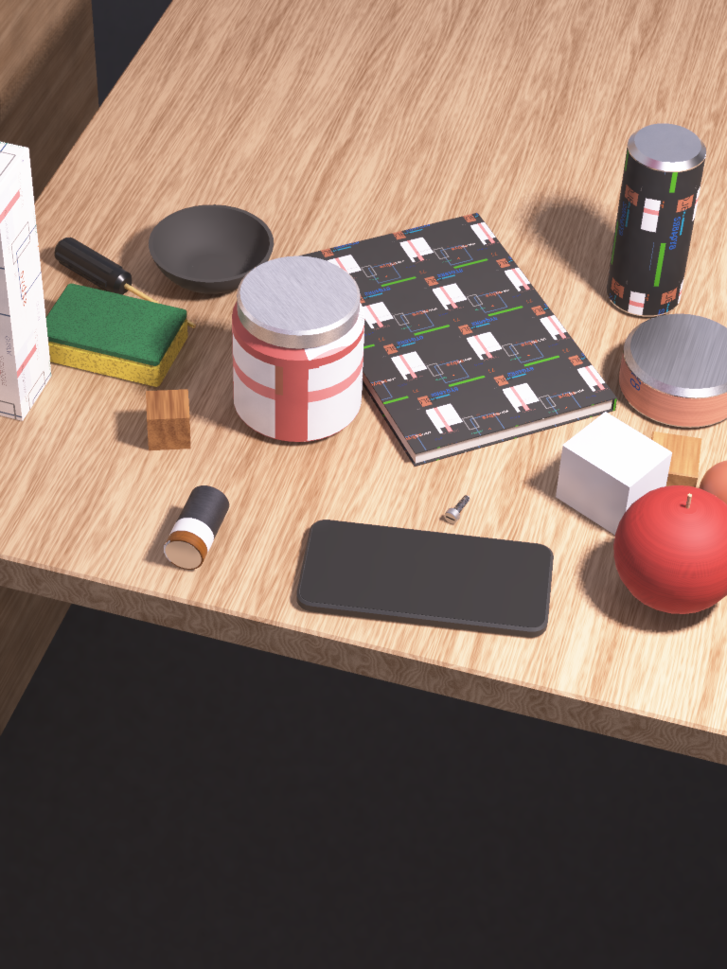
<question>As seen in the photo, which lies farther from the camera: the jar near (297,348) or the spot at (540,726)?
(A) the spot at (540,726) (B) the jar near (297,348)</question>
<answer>(A) the spot at (540,726)</answer>
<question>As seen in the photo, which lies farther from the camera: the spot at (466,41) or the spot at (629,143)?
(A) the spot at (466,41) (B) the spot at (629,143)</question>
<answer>(A) the spot at (466,41)</answer>
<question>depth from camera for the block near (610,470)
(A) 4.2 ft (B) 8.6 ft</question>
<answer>(A) 4.2 ft</answer>
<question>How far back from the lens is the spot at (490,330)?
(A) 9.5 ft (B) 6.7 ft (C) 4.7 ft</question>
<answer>(C) 4.7 ft</answer>
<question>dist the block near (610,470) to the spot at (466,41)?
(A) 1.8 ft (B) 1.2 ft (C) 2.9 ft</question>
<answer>(A) 1.8 ft</answer>
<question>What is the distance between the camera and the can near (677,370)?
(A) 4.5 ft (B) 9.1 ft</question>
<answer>(A) 4.5 ft</answer>
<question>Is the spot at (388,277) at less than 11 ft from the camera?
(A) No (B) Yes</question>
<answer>(B) Yes</answer>
